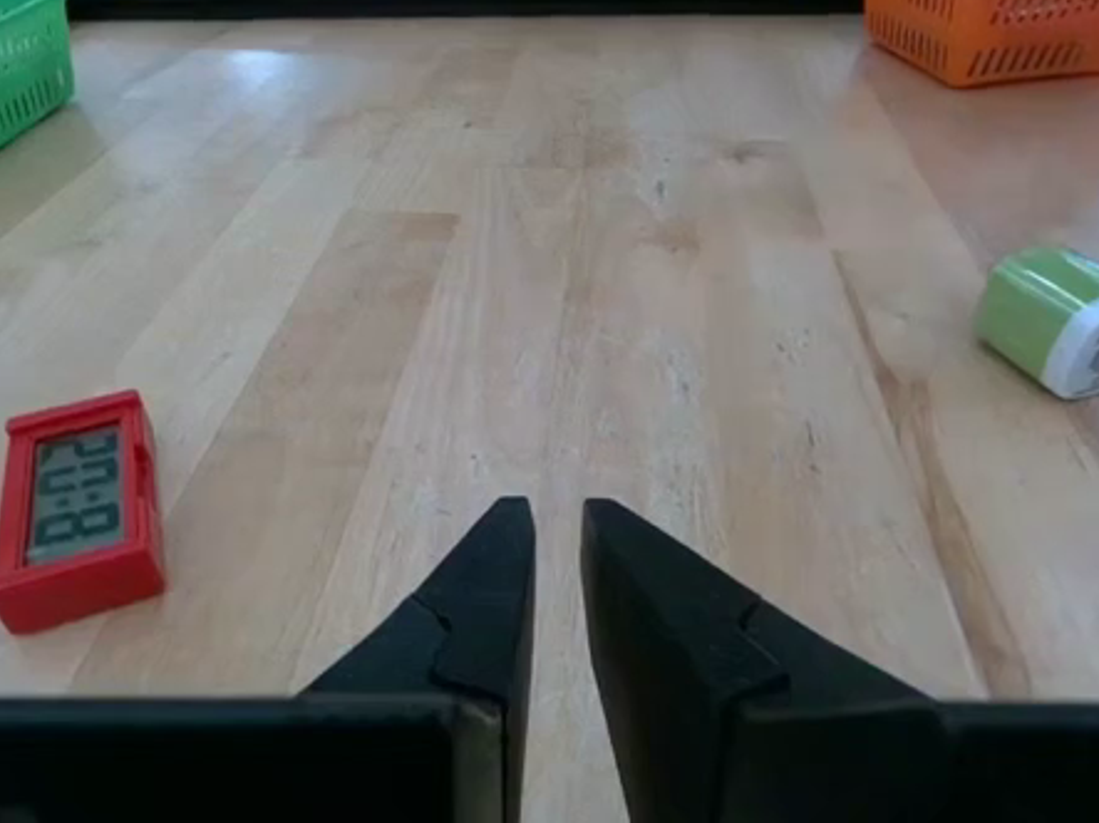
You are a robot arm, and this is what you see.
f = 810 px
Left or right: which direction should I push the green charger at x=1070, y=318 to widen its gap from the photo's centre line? Right.
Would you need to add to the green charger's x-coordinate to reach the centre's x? No.
